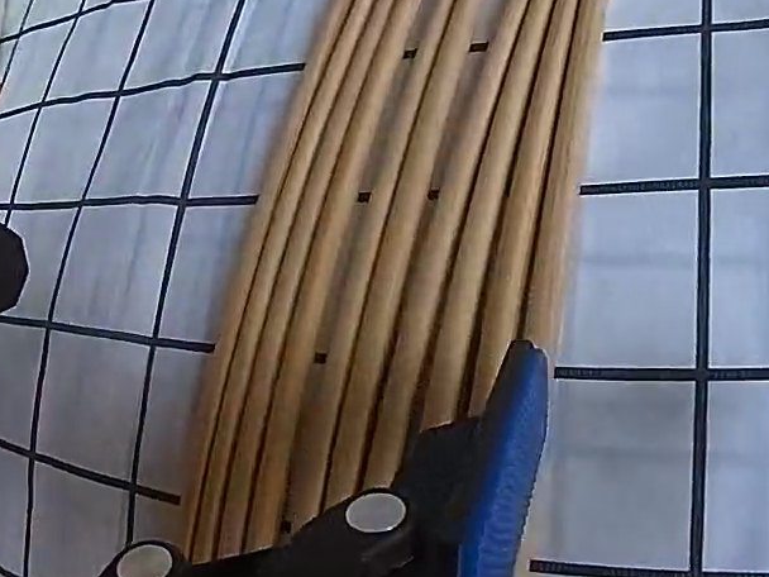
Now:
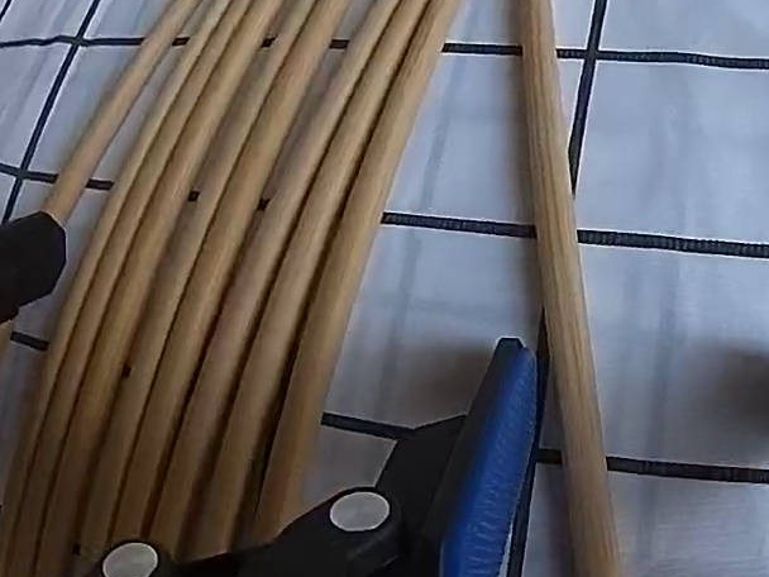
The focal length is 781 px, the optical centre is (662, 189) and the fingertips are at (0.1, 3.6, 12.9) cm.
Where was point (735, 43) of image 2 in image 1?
out of view
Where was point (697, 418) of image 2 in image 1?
out of view
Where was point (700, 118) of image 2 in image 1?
out of view
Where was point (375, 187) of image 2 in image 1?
[534, 166]
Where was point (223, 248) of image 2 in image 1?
[401, 237]
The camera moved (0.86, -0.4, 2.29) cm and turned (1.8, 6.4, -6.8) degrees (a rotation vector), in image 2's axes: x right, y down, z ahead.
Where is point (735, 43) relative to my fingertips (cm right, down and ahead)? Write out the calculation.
Match in image 1: out of view, so can't triangulate
Depth by eye ≈ 15.5 cm
Right of the camera = (x - centre x) × depth / focal length = (735 - 662) × 15.5 / 781 = 1.4 cm
Down from the camera = (y - centre y) × depth / focal length = (43 - 189) × 15.5 / 781 = -2.9 cm
Offset = (right, down, depth) - fingertips = (1.4, -2.9, 15.5) - (0.1, 3.6, 12.9) = (1.3, -6.5, 2.6) cm
Would the fingertips close on that exact spot? no
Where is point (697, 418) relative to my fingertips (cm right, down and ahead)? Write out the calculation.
Match in image 1: out of view, so can't triangulate
Depth by eye ≈ 12.3 cm
Right of the camera = (x - centre x) × depth / focal length = (697 - 662) × 12.3 / 781 = 0.6 cm
Down from the camera = (y - centre y) × depth / focal length = (418 - 189) × 12.3 / 781 = 3.6 cm
Offset = (right, down, depth) - fingertips = (0.6, 3.6, 12.3) - (0.1, 3.6, 12.9) = (0.5, 0.0, -0.6) cm
Would the fingertips close on that exact spot? yes
